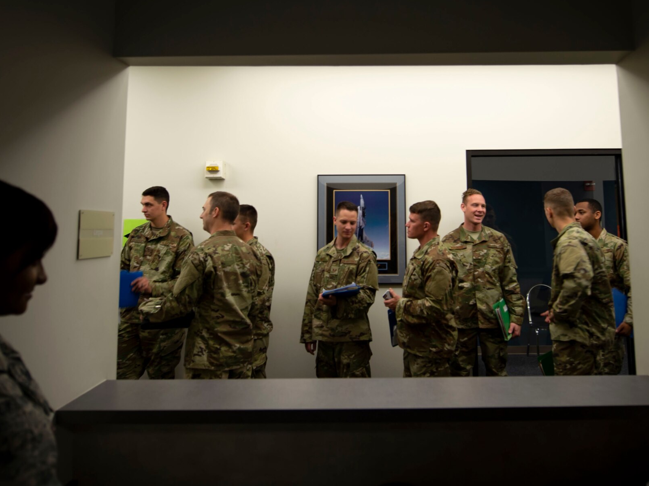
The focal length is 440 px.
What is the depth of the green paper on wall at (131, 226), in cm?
408.6
